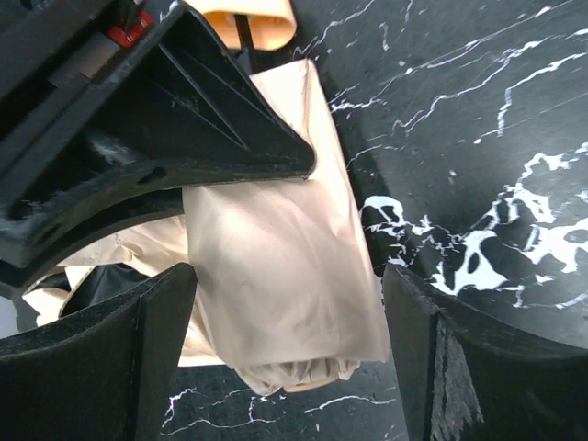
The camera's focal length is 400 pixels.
**How far from the camera would you say point [163, 145] is? (in cm)**
about 13.4 centimetres

**what depth is point [72, 26] at
(in cm)**
about 11.4 centimetres

**Is point [511, 332] nearer than 5 centimetres to the camera or not? Reply YES or NO.**
NO

**Using depth, how far is point [9, 333] from point [72, 26]? (in cm)**
about 34.4 centimetres

